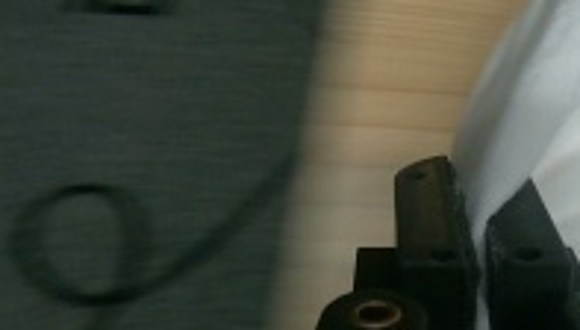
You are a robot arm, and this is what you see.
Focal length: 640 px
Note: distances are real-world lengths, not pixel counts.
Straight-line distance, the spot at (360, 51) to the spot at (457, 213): 3 inches.
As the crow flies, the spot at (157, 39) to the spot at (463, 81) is 40 inches.
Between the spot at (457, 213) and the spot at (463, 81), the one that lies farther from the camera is the spot at (463, 81).
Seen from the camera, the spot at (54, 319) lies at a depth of 36 inches.
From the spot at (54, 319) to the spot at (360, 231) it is 33 inches.
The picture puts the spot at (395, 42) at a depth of 6 inches.
